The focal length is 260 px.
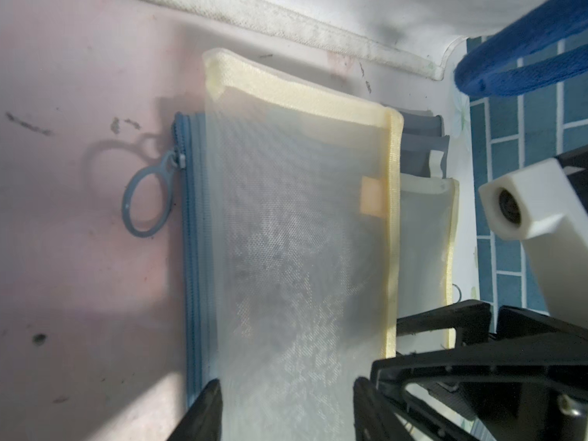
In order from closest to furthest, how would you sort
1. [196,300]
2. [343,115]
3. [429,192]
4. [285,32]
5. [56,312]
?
[56,312] < [196,300] < [285,32] < [343,115] < [429,192]

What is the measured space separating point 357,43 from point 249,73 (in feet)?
0.286

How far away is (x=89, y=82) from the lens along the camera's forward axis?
0.289ft

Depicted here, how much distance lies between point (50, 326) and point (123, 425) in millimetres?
43

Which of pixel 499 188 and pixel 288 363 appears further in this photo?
pixel 288 363

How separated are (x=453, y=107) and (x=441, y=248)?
20.8 centimetres

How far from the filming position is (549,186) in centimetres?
10.2

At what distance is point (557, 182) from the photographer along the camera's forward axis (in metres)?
0.101

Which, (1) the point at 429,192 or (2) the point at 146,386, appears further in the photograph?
(1) the point at 429,192

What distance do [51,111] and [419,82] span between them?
279 millimetres

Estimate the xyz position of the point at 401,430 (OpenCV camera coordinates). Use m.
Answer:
(0.028, 0.051, 0.065)

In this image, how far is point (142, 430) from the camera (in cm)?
9.4

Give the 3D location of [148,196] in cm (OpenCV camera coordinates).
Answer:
(-5.6, -0.8, 9.9)

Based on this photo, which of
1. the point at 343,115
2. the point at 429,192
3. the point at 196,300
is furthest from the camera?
the point at 429,192

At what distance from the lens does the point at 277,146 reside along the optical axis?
128mm

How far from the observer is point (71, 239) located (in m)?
0.084

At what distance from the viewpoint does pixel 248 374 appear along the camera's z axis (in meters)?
0.122

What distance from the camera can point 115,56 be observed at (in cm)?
9.3

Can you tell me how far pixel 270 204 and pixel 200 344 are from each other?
65 mm

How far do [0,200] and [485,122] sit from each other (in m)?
0.576

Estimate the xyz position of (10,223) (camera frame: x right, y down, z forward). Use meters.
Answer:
(-0.084, 0.001, 0.075)

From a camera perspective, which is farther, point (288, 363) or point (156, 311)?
point (288, 363)

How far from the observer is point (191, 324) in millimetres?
107
